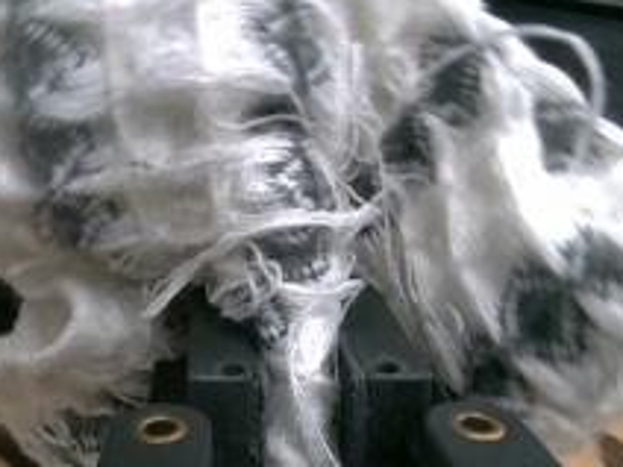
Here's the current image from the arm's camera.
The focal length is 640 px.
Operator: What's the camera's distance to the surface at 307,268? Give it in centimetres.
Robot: 8.9 centimetres
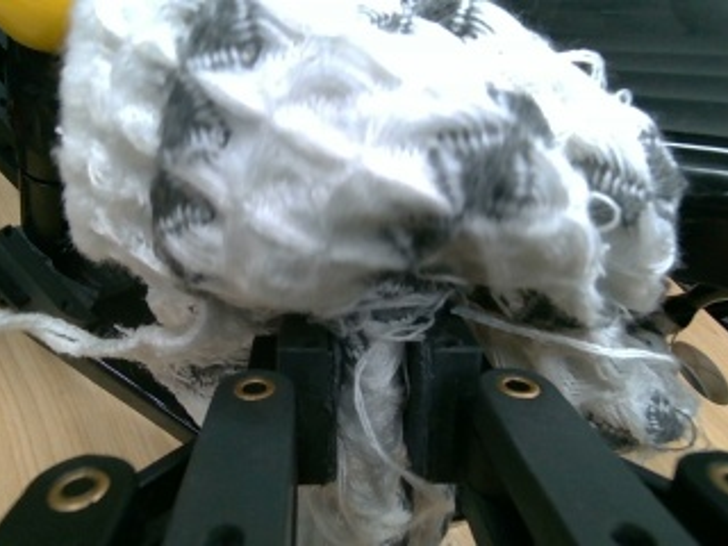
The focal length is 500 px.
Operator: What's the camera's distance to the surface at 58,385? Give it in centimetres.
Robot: 16.5 centimetres
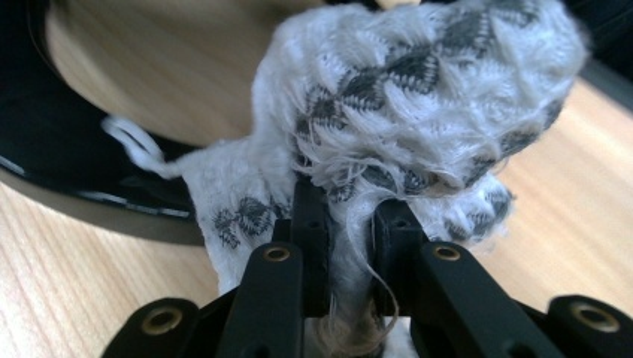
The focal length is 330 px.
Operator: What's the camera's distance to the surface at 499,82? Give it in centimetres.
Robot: 8.0 centimetres
